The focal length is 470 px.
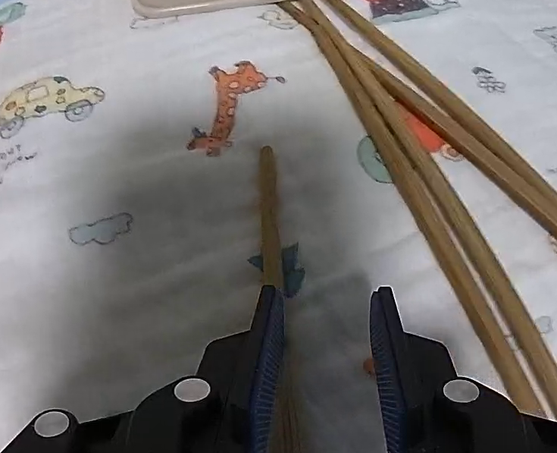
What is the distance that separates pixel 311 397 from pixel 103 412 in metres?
0.061

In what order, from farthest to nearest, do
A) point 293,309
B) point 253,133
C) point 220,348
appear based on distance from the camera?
point 253,133
point 293,309
point 220,348

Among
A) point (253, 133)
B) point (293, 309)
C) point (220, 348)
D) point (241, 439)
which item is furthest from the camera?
point (253, 133)

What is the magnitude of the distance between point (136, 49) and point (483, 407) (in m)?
0.178

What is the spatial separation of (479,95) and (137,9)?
155 millimetres

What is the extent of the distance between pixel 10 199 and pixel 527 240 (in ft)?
0.605

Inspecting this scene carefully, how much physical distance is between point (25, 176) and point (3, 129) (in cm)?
2.7

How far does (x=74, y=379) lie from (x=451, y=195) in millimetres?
134

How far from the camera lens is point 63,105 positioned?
6.50 inches

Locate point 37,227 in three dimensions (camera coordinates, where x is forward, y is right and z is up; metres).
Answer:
(0.144, -0.082, -0.002)

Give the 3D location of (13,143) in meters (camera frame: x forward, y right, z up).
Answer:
(0.157, -0.103, 0.029)

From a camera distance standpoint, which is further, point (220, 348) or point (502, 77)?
point (502, 77)

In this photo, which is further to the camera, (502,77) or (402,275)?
(502,77)

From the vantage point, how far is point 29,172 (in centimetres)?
15.2

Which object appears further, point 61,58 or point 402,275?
point 61,58

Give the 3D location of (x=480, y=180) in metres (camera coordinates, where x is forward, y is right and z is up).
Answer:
(0.159, 0.074, 0.016)

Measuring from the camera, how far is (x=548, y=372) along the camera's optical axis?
0.126 metres

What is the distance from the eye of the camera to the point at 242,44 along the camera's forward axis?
0.183 meters

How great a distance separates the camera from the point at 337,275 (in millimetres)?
143

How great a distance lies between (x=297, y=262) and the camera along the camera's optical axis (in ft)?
0.473

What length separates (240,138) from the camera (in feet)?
0.533

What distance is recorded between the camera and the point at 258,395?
0.084 metres

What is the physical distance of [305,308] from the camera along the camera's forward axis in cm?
13.8
